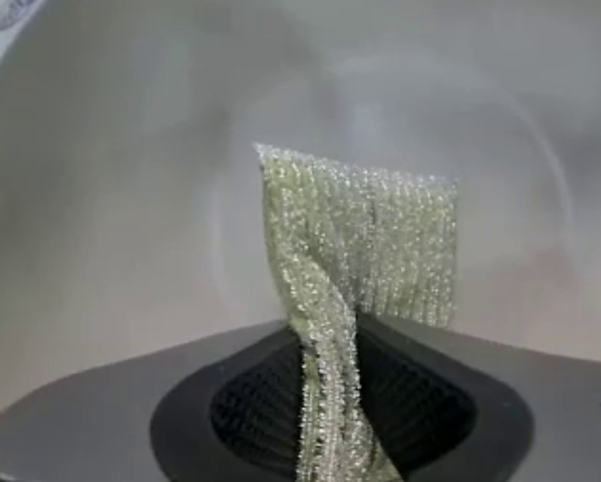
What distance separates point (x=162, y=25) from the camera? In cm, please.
10.4 centimetres
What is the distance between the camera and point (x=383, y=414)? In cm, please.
9.2 centimetres
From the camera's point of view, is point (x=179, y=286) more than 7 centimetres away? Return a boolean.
True
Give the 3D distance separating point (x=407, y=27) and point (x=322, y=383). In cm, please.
17.8 centimetres
